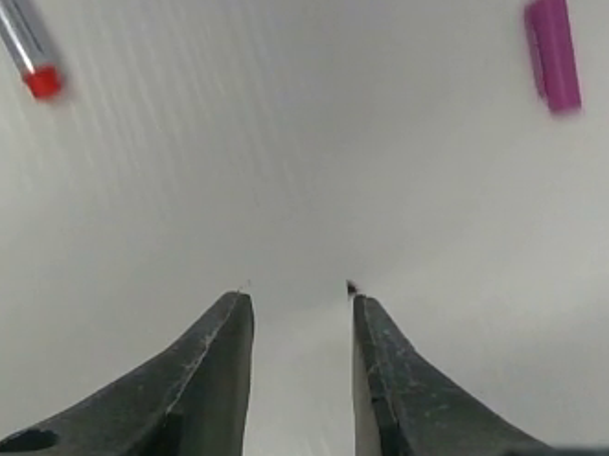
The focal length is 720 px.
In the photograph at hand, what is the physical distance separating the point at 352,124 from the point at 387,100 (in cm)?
1.5

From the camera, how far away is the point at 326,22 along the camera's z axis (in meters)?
0.236

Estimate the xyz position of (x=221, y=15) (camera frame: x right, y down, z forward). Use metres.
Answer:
(-0.026, -0.068, 0.230)

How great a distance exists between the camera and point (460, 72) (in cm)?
24.3

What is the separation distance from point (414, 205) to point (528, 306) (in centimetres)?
5.3

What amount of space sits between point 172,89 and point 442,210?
0.317ft

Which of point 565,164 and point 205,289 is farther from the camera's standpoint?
point 565,164

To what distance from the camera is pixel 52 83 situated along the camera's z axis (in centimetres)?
21.9

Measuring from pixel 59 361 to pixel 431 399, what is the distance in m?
0.160

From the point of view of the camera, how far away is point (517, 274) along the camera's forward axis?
245mm

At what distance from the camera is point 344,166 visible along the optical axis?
23.6 centimetres

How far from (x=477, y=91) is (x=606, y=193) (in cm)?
5.9

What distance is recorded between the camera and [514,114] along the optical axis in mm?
246

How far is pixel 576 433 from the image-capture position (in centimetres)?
24.7

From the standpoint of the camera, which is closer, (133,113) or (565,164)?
(133,113)

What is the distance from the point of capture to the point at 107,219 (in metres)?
0.224

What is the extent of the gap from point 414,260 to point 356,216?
0.081 feet

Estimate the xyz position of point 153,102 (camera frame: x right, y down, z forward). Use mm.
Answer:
(-47, -39, 226)

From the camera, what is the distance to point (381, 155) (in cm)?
23.8

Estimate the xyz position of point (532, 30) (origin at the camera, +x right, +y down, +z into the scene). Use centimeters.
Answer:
(7.9, -6.9, 24.7)
